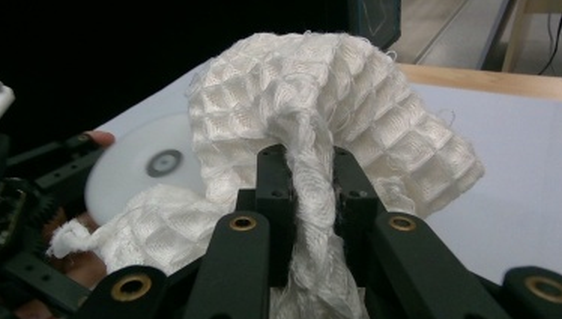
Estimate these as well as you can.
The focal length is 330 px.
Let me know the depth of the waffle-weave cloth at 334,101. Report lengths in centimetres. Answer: 10.1cm
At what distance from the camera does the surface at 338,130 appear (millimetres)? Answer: 111mm
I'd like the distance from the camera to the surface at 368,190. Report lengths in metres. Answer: 0.079m
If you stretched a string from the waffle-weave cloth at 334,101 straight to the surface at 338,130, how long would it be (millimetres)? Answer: 13mm
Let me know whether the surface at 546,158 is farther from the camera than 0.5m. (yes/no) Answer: no
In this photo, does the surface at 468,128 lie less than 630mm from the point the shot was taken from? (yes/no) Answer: yes
